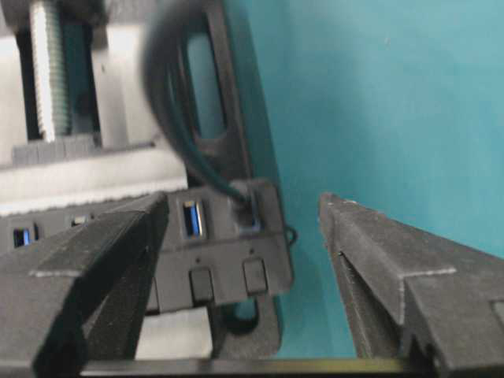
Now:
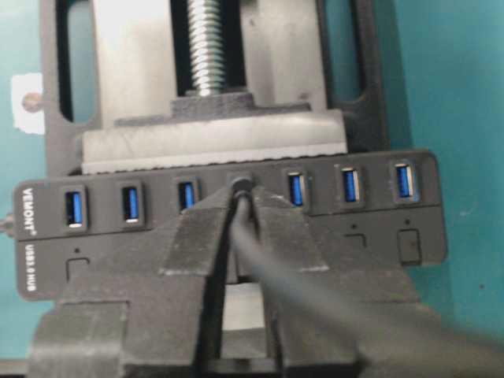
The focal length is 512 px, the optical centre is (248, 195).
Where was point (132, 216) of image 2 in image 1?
out of view
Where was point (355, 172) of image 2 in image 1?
[197, 207]
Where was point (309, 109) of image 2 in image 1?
[153, 147]
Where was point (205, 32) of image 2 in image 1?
[49, 80]
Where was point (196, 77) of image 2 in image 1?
[41, 124]
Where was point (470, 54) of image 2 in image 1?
[329, 89]
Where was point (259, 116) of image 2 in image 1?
[101, 157]
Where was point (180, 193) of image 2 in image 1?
[16, 238]
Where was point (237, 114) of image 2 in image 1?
[78, 157]
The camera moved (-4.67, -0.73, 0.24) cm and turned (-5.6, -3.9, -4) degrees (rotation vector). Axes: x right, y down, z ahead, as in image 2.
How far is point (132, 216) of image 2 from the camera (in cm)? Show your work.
Match in image 1: out of view, so can't triangulate
Depth by eye ≈ 19.2 cm
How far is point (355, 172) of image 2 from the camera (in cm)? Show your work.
Match in image 1: (197, 207)
Lens distortion: small
Corrected for the turn = (197, 207) rotated by (5.6, 3.9, 4) degrees = (233, 155)
Disparity in x = 233 − 355 = -122 px
Pixels from centre = 233 − 248 = -15 px
Depth = (focal length × move right − pixels from centre × move ahead) / disparity = (512 × (-4.67) − (-15) × 0.24) / (-122) = (-2391.04 − (-3.6)) / (-122) = -2387.44 / (-122) = 19.6 cm
